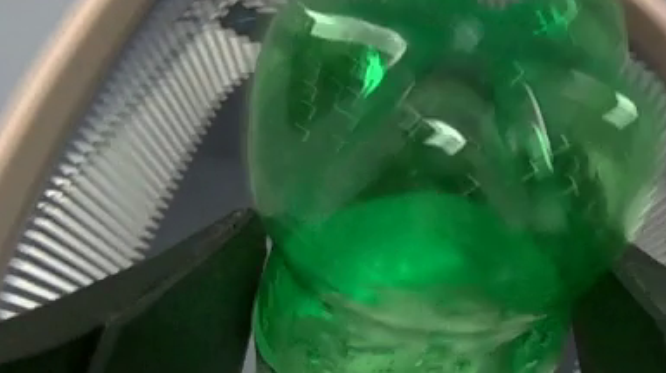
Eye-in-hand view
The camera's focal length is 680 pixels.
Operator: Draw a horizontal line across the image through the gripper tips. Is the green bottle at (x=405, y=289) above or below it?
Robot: below
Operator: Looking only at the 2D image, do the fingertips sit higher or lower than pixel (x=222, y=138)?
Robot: lower
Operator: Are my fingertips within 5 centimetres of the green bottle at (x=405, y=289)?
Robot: yes
